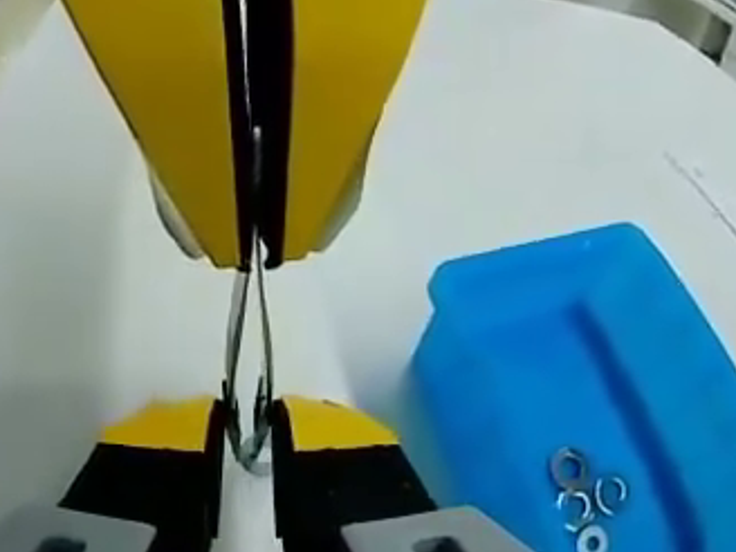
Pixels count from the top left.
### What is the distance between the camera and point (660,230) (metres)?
0.30 metres

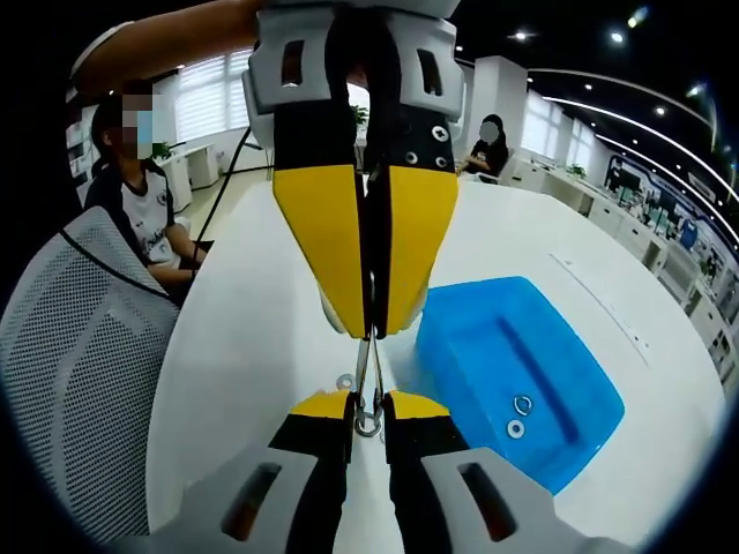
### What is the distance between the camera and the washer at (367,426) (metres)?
0.14 metres

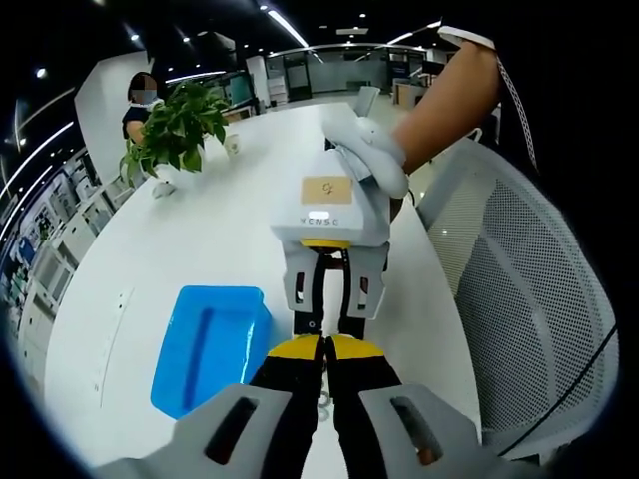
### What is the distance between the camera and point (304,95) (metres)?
5.54 metres

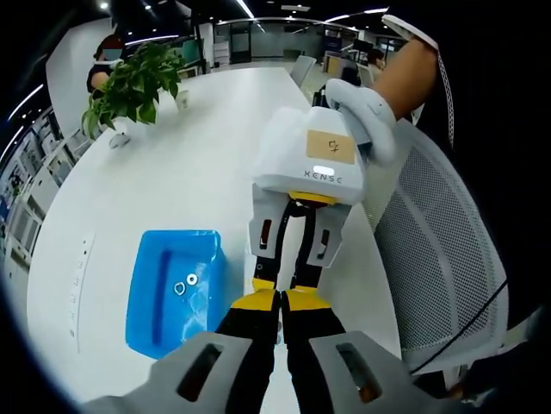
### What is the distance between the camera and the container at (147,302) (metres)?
0.17 metres

